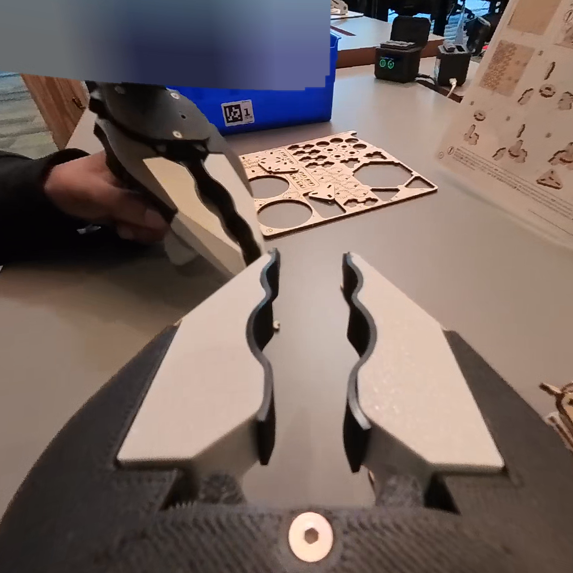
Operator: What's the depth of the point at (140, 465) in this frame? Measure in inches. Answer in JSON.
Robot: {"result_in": 2.6}
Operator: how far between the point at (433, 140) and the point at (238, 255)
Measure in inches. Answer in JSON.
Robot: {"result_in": 13.7}
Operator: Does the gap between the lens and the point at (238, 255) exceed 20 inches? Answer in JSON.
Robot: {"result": false}
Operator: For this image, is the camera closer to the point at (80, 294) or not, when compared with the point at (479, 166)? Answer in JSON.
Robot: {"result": true}
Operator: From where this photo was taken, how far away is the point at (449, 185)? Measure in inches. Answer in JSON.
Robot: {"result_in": 14.2}
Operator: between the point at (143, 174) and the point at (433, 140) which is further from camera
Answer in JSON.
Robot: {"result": "point at (433, 140)"}
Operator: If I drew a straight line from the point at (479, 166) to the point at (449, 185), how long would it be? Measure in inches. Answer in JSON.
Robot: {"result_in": 1.3}
